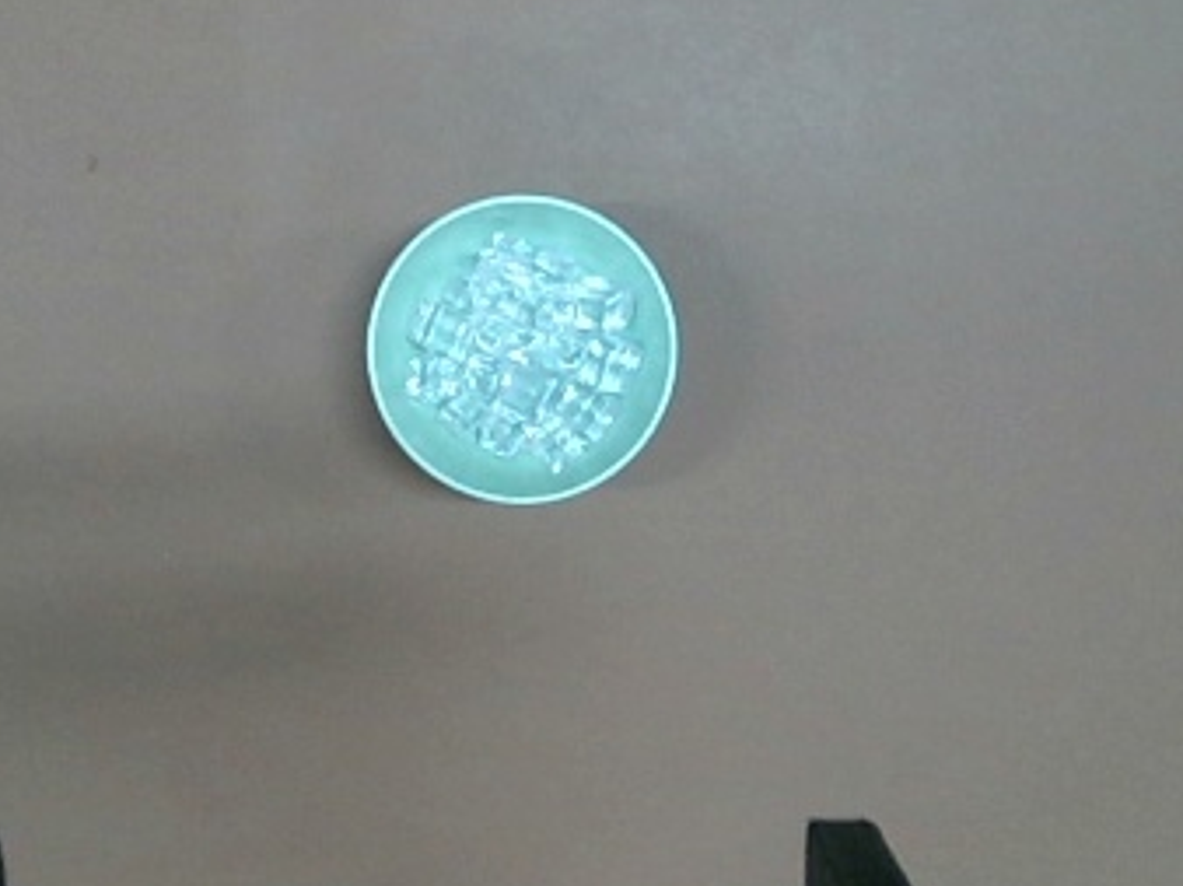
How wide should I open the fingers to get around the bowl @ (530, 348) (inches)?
Roughly 5.5in
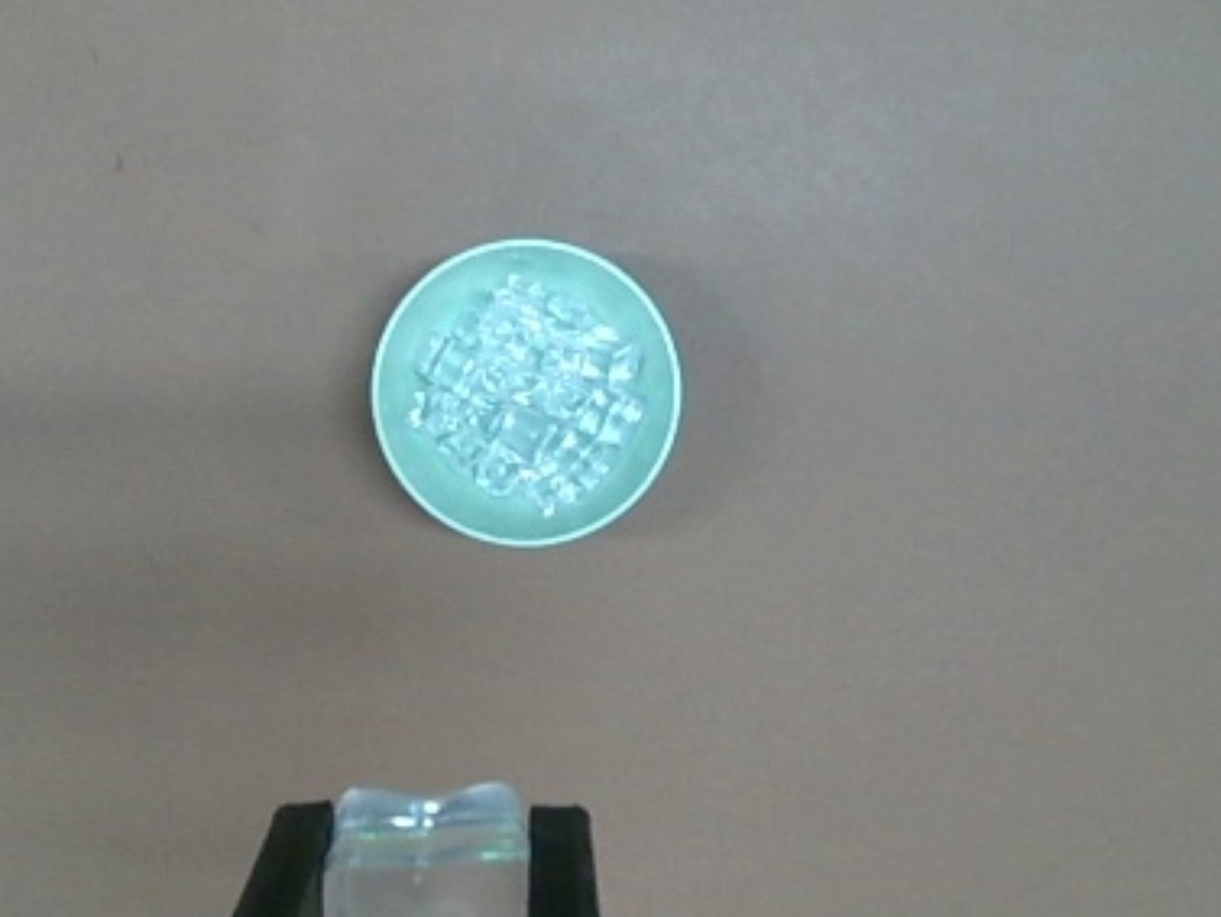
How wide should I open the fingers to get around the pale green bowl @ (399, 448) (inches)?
Roughly 5.5in
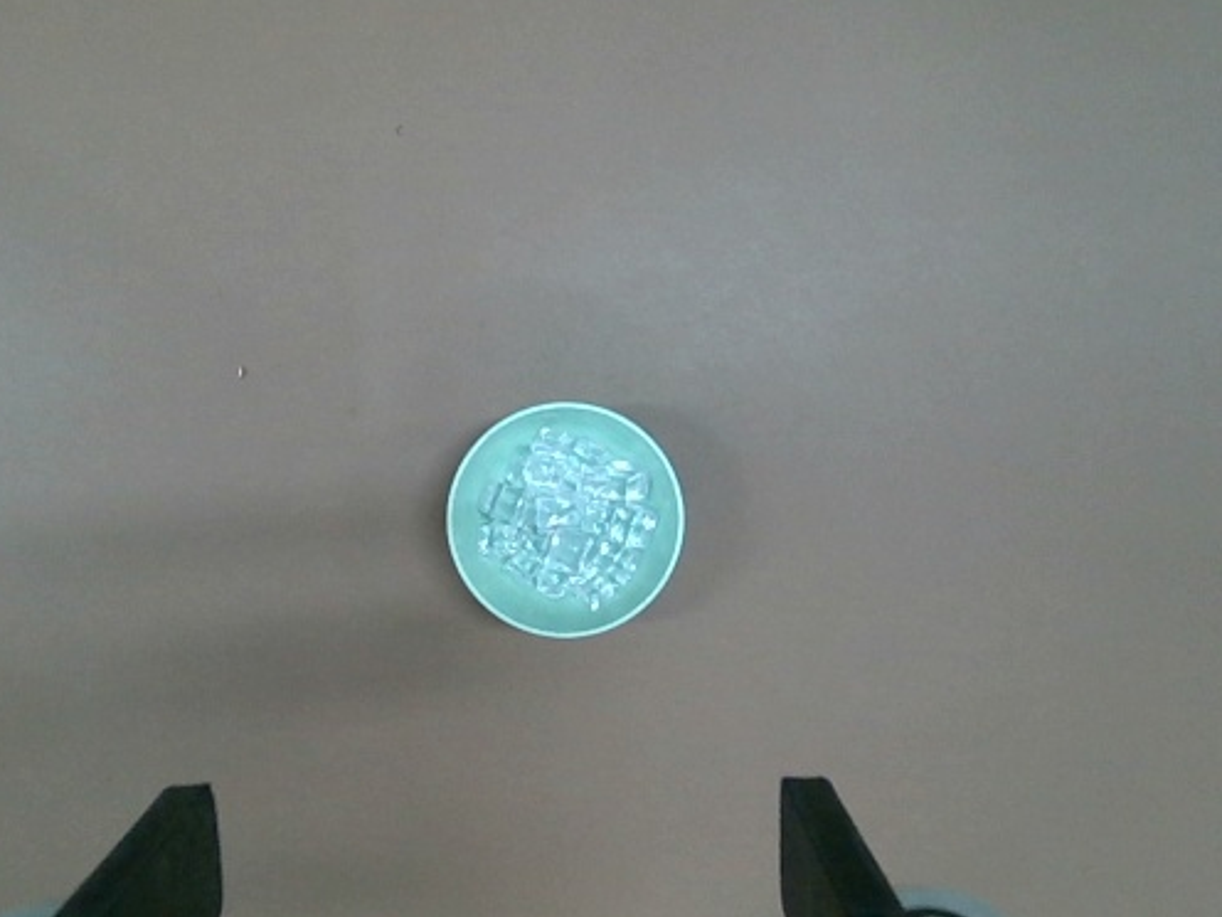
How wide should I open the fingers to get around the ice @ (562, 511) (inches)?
Roughly 3.8in
